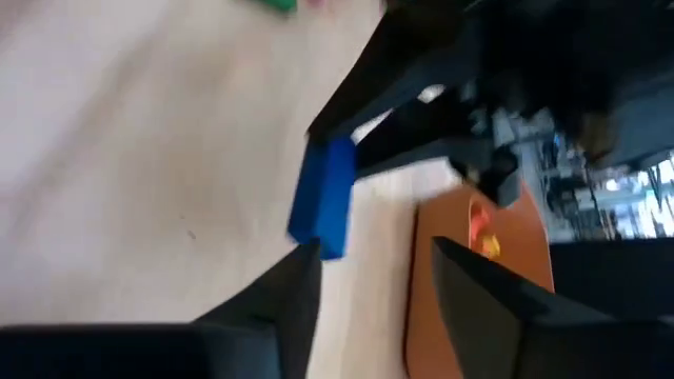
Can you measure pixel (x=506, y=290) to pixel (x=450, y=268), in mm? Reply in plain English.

Measured in 3D, the distance from pixel (x=506, y=290) to pixel (x=450, y=268) is 17 mm.

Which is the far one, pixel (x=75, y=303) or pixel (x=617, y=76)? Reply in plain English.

Between pixel (x=75, y=303) and pixel (x=617, y=76), the object deeper in the scene is pixel (x=75, y=303).

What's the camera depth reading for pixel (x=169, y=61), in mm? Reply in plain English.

The depth at pixel (x=169, y=61) is 215 mm.

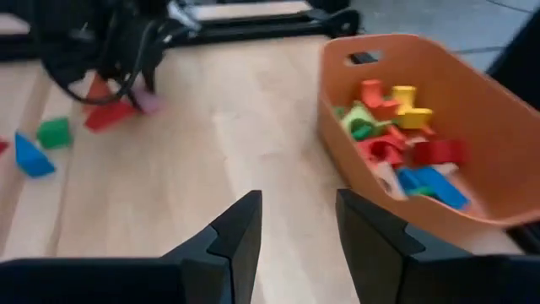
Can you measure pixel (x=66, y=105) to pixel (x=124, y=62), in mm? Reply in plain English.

Measured in 3D, the distance from pixel (x=66, y=105) to pixel (x=124, y=62) is 171 mm.

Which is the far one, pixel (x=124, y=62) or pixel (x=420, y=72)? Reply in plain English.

Between pixel (x=124, y=62) and pixel (x=420, y=72), the object deeper in the scene is pixel (x=420, y=72).

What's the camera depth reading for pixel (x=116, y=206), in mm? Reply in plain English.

The depth at pixel (x=116, y=206) is 311 mm.

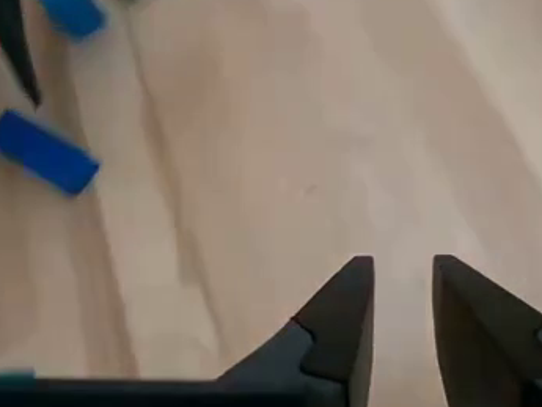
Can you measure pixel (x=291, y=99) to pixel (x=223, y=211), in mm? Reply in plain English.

Measured in 3D, the distance from pixel (x=291, y=99) to pixel (x=223, y=211) is 80 mm.

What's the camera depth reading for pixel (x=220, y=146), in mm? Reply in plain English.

The depth at pixel (x=220, y=146) is 314 mm.

